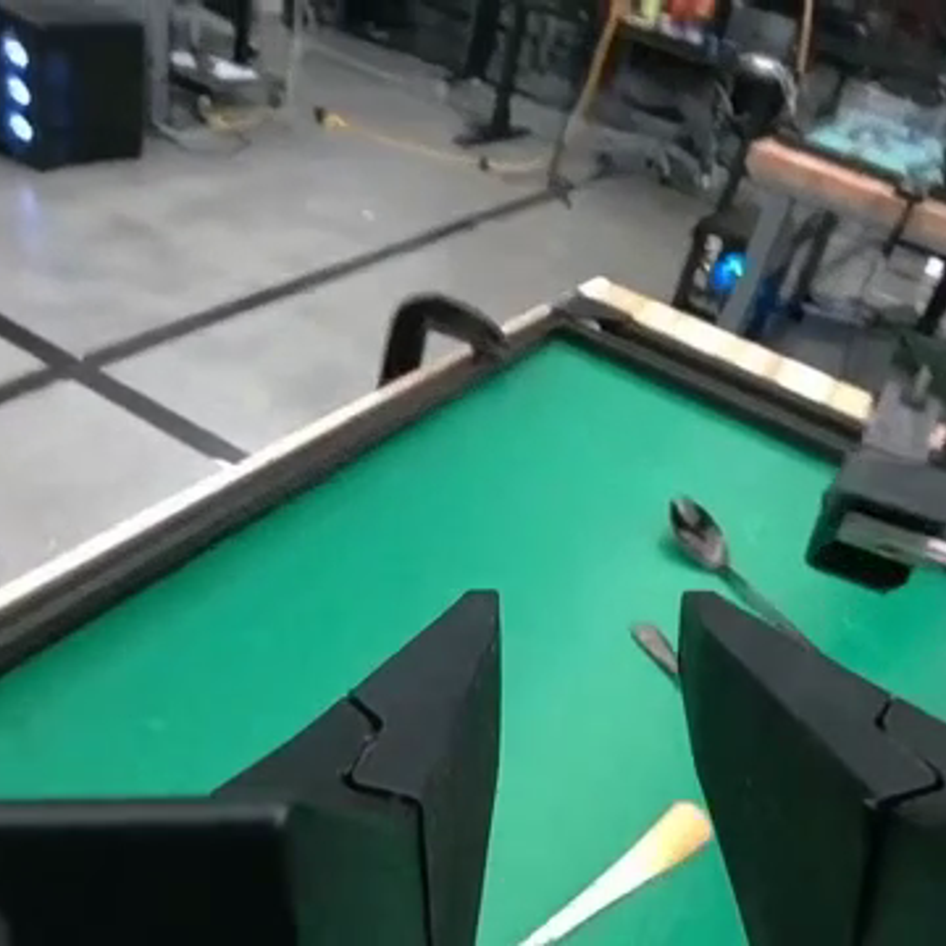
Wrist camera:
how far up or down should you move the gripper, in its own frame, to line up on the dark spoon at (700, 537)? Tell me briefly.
Go 16.4cm down.
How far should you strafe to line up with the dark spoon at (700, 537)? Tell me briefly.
My estimate is 10.7cm to the right.
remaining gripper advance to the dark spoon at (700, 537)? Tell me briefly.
It's 40.3cm.
